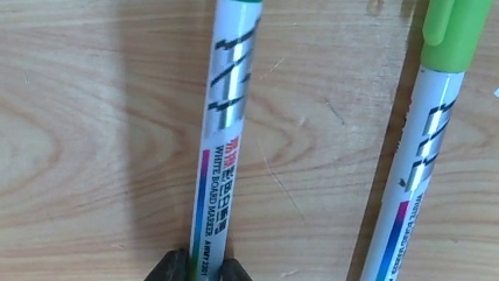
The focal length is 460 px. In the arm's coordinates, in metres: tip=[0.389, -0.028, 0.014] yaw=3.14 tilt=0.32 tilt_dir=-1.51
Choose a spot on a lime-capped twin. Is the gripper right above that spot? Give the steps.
Lime-capped twin: at (417, 164)
Spot straight below the gripper: (200, 260)
Gap right in the picture ≈ 0.056 m
Gap up in the picture ≈ 0.042 m
Picture right, in the arm's axes = (cos(yaw), sin(yaw)) = (cos(3.14), sin(3.14)) = (-1.000, 0.002)
Picture up, in the arm's axes = (-sin(yaw), cos(yaw)) = (-0.002, -1.000)
Move = gap right * picture right + gap up * picture up = 0.056 * (-1.000, 0.002) + 0.042 * (-0.002, -1.000) = (-0.056, -0.042) m
Goal = tip + move = (0.389, -0.028) + (-0.056, -0.042) = (0.333, -0.070) m
Distance to move = sqrt((-0.056)^2 + (-0.042)^2) = 0.070 m
Lined up (within 0.02 m)? 0.070 >= 0.02, so no
